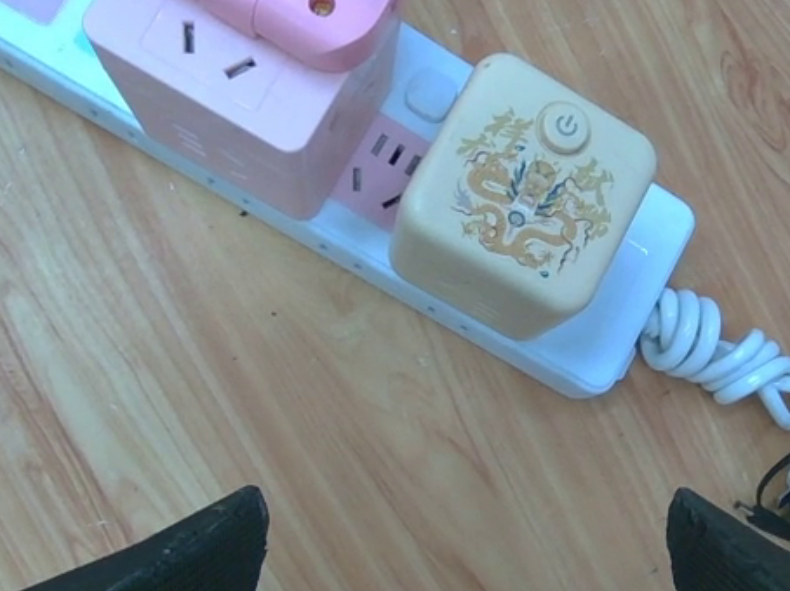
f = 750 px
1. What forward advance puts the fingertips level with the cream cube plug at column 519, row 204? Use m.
0.084 metres
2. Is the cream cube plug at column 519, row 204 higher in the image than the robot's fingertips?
yep
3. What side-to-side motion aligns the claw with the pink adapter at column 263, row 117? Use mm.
51 millimetres to the left
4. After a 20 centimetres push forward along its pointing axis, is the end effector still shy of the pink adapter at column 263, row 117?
nope
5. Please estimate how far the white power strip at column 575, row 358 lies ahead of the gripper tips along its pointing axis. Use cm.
9.8 centimetres
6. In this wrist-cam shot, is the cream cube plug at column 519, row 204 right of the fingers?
yep
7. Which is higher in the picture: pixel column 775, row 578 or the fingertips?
the fingertips
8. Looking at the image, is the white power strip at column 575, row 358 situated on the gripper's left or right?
right
